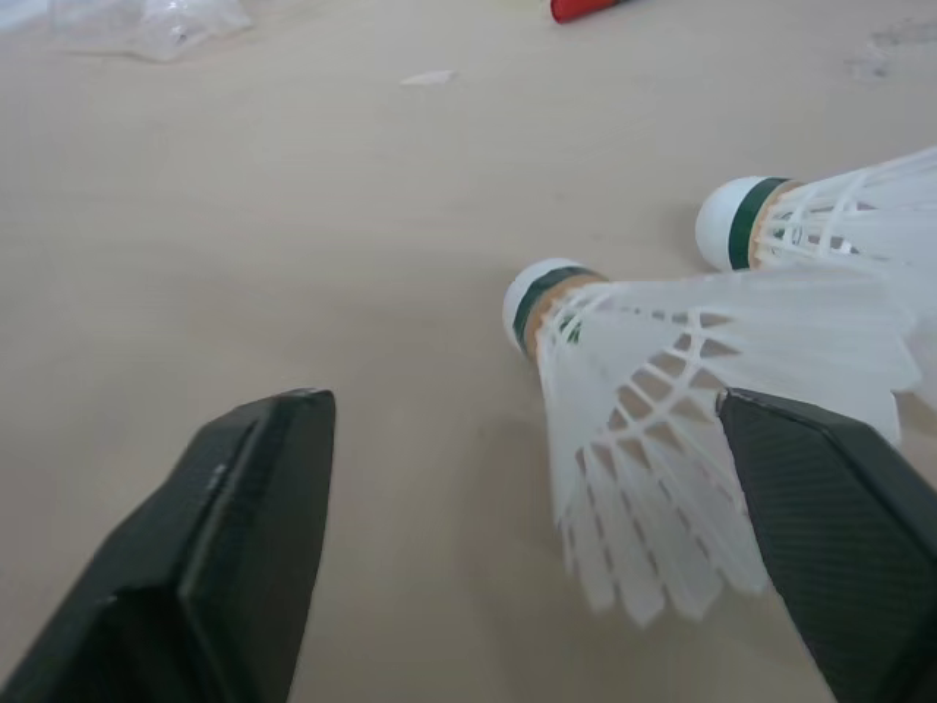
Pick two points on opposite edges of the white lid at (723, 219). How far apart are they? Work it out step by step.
True size ~ 2.6 cm
Endpoints: (707, 262), (738, 179)
Apparent size = sqrt((738 - 707)**2 + (262 - 179)**2) = 89 px
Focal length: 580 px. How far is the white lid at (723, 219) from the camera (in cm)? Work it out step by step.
Depth = focal length * true size / apparent size = 580 * 2.6 / 89 = 16.9 cm
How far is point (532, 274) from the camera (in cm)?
15.2
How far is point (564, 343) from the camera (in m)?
0.126
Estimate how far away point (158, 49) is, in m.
0.471
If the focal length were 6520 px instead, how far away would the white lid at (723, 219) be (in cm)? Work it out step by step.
Depth = focal length * true size / apparent size = 6520 * 2.6 / 89 = 190.5 cm
